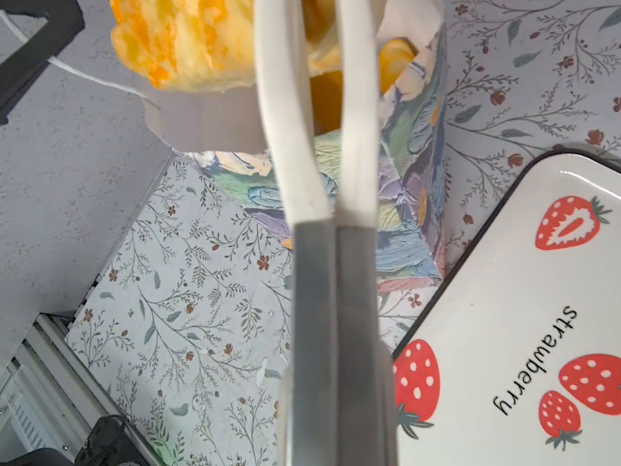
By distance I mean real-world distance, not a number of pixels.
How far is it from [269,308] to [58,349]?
35.1 cm

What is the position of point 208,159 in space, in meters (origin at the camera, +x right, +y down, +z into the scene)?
(-0.057, -0.039, 0.252)

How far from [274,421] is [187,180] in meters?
0.340

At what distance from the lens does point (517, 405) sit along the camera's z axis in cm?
36.5

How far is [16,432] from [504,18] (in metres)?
0.823

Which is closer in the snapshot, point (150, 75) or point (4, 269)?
point (150, 75)

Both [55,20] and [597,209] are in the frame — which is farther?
[597,209]

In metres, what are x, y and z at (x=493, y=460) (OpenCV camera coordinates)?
(0.162, 0.187, 0.360)

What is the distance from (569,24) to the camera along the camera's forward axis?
453 millimetres

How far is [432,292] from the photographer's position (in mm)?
433

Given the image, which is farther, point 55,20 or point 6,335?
point 6,335

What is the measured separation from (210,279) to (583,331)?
422 mm

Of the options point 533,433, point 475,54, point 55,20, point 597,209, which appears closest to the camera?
point 55,20

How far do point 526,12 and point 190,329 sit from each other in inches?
20.97

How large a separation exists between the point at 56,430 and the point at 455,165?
609 millimetres

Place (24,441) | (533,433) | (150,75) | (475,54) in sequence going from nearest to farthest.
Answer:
(150,75)
(533,433)
(475,54)
(24,441)

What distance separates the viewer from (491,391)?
0.377 meters

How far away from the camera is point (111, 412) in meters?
0.571

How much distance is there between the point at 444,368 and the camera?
1.315ft

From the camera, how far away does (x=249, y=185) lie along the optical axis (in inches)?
10.32

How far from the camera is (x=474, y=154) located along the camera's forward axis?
0.457 meters

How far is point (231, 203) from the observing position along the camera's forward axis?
1.927 feet

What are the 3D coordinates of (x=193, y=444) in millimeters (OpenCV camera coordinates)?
(-134, 230, 504)
